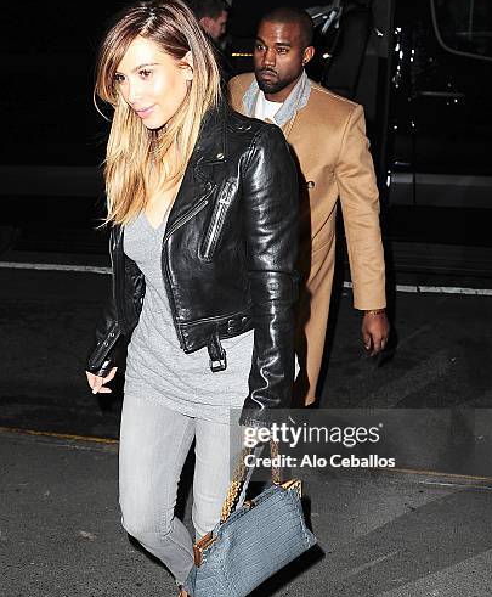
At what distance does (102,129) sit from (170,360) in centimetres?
439

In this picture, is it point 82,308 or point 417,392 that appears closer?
point 417,392

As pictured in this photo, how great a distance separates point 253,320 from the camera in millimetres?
2727

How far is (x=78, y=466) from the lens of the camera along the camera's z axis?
14.9ft

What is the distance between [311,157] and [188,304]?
4.33 ft

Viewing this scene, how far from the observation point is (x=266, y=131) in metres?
2.70

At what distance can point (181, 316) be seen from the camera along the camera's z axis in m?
2.69

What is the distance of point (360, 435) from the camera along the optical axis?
496 centimetres

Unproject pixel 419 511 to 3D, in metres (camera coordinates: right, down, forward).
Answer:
(0.69, 0.84, 4.18)

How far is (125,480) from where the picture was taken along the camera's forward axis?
2.89m

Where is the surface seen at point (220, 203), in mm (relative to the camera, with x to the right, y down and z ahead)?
(-64, -238, 2663)

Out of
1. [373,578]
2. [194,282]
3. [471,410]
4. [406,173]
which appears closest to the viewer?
[194,282]

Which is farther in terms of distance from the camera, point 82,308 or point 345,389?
point 82,308

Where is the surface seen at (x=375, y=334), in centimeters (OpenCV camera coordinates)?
(48, 13, 387)

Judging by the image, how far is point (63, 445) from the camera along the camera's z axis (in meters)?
4.75

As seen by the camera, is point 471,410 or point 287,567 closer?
point 287,567

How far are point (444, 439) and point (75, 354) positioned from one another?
7.20 feet

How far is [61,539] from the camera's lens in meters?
3.92

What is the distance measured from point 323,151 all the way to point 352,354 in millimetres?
2396

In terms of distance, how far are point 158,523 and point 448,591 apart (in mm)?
1210

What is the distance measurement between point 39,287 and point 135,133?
460cm

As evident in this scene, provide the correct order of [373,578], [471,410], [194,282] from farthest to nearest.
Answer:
[471,410] > [373,578] > [194,282]

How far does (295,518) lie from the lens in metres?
2.70
